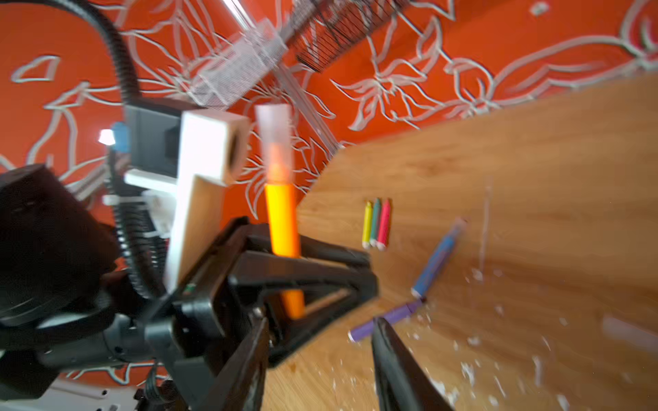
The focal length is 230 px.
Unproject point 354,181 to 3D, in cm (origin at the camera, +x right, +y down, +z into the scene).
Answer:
(9.5, -4.6, 65.7)

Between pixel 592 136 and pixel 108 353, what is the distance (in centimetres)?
57.2

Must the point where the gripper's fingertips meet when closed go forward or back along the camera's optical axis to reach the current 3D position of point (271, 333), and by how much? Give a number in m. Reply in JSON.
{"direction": "forward", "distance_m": 0.035}

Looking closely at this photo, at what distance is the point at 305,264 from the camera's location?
12.8cm

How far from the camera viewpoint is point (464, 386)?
23.8cm

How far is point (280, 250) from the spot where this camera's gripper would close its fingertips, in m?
0.046

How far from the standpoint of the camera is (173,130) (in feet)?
0.326

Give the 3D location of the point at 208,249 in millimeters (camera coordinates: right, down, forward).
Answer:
(-68, 28, 138)

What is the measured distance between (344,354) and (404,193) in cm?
30.8

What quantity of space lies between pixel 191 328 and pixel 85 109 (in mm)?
669

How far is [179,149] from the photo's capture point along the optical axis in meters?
0.102

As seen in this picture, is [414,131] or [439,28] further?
[414,131]

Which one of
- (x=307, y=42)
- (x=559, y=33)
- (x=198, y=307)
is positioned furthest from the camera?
(x=307, y=42)

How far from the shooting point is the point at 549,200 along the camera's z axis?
305 millimetres

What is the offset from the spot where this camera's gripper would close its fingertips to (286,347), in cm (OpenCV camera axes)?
(-1.9, 2.9, 3.7)

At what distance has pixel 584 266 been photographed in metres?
0.241

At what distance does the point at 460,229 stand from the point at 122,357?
399mm

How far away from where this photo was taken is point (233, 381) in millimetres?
63

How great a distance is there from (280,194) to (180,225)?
4.8cm

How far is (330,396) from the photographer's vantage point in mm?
314

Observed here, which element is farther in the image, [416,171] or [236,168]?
[416,171]

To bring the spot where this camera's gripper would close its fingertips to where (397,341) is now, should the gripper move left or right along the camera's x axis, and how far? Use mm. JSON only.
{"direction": "right", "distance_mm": 27}

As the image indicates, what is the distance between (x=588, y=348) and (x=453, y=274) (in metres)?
0.129

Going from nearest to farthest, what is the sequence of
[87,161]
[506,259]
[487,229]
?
[506,259] → [487,229] → [87,161]

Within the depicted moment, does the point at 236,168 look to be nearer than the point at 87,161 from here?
Yes

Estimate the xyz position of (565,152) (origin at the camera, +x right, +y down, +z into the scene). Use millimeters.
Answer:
(355, -63, 334)

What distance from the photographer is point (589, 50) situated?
37.9cm
